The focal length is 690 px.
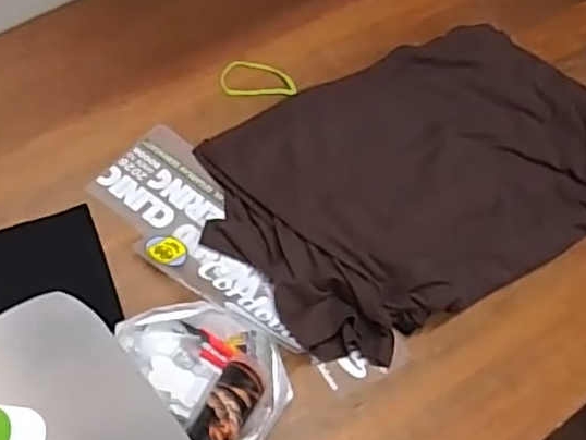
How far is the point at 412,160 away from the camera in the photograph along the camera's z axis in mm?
956

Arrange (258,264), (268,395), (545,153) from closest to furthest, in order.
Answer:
(268,395) → (258,264) → (545,153)

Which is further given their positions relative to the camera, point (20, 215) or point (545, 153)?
point (545, 153)

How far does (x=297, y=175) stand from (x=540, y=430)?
1.350 ft

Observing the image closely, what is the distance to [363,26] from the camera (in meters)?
1.116

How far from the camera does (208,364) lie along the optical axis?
0.777 meters

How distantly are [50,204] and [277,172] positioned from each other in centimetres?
30.0

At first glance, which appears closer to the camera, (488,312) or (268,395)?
(268,395)

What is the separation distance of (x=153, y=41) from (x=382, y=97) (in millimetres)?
358

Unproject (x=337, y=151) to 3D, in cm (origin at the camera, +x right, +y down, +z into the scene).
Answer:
(5.6, -9.0, 93.9)

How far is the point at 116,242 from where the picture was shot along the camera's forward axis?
859 mm

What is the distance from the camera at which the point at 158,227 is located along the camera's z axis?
883 millimetres

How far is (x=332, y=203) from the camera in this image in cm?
89.5

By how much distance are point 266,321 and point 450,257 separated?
0.831ft

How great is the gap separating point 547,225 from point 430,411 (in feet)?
0.985

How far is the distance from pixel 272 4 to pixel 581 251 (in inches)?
23.37

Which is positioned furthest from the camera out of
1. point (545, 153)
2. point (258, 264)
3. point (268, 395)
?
point (545, 153)

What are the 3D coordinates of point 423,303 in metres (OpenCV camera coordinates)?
(0.146, 0.096, 0.808)

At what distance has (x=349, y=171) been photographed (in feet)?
3.038

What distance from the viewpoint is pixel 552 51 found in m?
1.122

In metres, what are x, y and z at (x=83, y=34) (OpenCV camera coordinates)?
(-0.329, -0.290, 1.060)

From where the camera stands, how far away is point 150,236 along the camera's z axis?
863 millimetres

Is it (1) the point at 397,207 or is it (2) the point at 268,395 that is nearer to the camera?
(2) the point at 268,395
